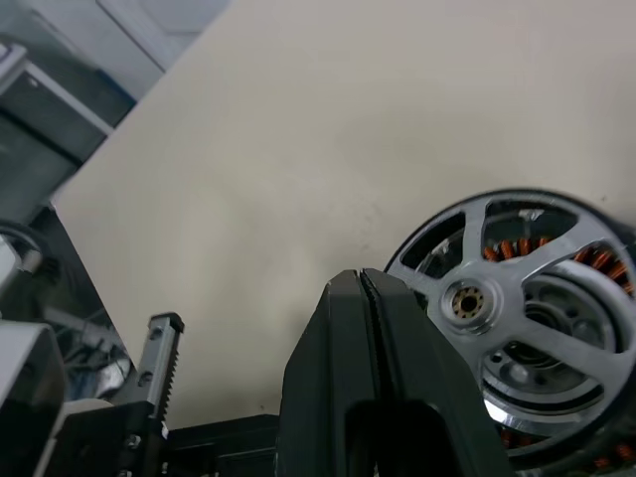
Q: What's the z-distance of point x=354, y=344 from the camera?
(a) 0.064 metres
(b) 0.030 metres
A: a
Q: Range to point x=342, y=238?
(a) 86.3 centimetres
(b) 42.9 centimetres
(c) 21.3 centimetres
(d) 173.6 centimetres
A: c
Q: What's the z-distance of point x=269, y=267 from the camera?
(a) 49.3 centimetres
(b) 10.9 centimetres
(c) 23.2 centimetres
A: c
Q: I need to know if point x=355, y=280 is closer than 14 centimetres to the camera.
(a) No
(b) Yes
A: b
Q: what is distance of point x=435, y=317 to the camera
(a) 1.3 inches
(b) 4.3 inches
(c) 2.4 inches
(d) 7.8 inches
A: b
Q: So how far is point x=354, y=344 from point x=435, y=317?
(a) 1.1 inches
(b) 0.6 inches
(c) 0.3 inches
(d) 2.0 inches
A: d
